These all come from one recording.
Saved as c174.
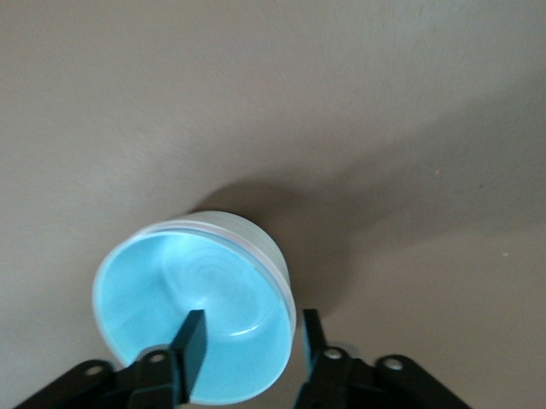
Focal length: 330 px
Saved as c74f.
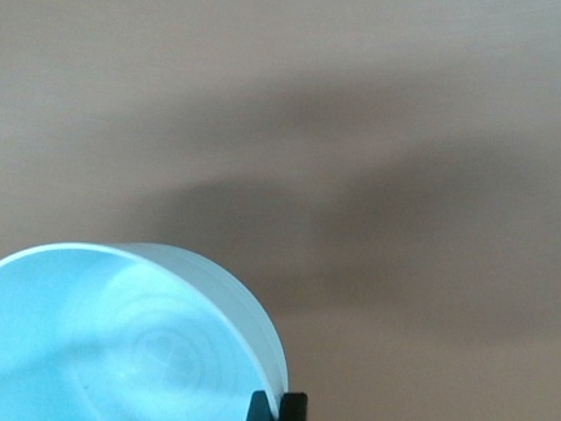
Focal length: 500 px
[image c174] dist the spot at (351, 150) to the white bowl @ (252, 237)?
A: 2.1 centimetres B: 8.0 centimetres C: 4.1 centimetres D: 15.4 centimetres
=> B
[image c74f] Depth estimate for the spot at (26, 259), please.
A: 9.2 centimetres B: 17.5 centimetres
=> B
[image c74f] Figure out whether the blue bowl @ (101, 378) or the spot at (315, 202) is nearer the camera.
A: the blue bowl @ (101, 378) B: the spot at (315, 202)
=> A
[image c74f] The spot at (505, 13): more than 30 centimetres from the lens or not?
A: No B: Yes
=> A
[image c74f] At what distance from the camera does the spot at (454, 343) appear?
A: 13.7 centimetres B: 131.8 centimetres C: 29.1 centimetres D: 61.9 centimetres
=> C
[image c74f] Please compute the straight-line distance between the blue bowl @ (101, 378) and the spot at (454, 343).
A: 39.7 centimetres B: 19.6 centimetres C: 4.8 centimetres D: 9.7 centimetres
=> B
